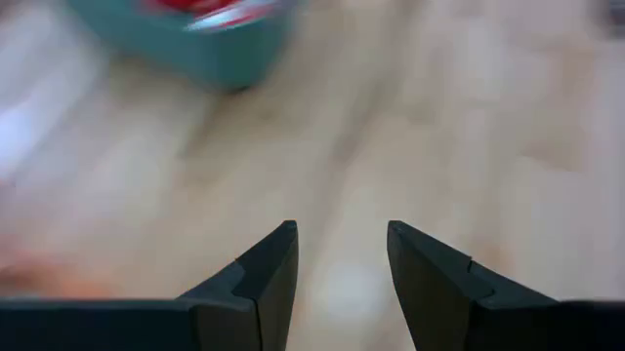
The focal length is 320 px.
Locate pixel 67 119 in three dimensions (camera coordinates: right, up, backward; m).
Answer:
(-0.188, 0.045, -0.238)

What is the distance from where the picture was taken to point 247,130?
25.0cm

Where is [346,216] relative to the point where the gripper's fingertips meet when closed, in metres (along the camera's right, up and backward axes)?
(0.013, -0.009, -0.122)

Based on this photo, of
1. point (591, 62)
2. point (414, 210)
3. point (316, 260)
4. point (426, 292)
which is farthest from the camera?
point (591, 62)

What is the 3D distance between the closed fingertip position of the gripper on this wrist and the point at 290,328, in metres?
0.121

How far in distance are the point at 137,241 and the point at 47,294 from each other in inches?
2.27

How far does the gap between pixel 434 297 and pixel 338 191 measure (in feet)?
0.547

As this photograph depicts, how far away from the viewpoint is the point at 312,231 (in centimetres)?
22.5

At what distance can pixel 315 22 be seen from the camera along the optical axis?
301 mm

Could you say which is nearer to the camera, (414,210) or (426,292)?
(426,292)

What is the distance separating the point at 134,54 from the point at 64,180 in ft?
0.391

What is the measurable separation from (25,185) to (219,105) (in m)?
0.144

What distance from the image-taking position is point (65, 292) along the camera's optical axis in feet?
0.638

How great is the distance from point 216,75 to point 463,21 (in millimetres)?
256

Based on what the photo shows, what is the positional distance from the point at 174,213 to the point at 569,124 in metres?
0.346

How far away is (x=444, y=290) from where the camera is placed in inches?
2.70

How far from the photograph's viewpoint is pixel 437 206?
242mm

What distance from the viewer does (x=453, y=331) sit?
0.215 feet

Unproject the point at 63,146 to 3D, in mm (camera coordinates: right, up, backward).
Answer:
(-185, 23, -230)

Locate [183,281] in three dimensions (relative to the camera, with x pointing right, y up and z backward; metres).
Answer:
(-0.086, -0.067, -0.204)

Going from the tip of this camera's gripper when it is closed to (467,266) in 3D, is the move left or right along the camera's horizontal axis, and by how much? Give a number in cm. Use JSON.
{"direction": "right", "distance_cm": 2.4}

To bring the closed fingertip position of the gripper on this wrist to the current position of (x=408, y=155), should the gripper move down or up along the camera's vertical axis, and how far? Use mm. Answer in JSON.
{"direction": "up", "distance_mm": 38}

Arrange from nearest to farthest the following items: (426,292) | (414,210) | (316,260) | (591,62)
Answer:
(426,292) → (316,260) → (414,210) → (591,62)

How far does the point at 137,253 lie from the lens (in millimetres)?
208

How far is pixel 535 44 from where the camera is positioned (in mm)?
321

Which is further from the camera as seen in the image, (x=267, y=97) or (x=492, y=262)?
(x=267, y=97)

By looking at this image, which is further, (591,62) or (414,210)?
(591,62)
